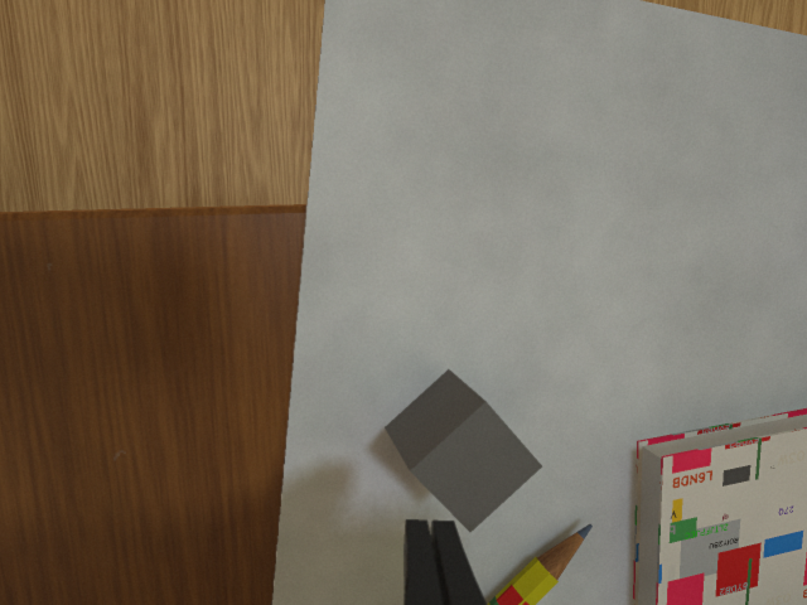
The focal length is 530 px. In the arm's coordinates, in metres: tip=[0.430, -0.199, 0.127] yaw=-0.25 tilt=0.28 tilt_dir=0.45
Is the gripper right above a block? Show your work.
Block: at (460, 450)
Where the gripper would land: (374, 432)
Gap right in the image ~ 0.018 m
Gap up in the image ~ 0.007 m (measured parallel to the ground, though from here the point appears below the landing spot)
Image right, in the arm's axes = (cos(yaw), sin(yaw)) = (cos(-0.25), sin(-0.25)) = (0.969, -0.247)
Image up, in the arm's axes = (-sin(yaw), cos(yaw)) = (0.247, 0.969)
Move = gap right * image right + gap up * image up = 0.018 * (0.969, -0.247) + 0.007 * (0.247, 0.969) = (0.019, 0.002) m
Goal = tip + move = (0.430, -0.199) + (0.019, 0.002) = (0.449, -0.197) m
Length of the move = sqrt(0.019**2 + 0.002**2) = 0.019 m
Lined up (within 0.02 m)? 0.019 < 0.02, so yes
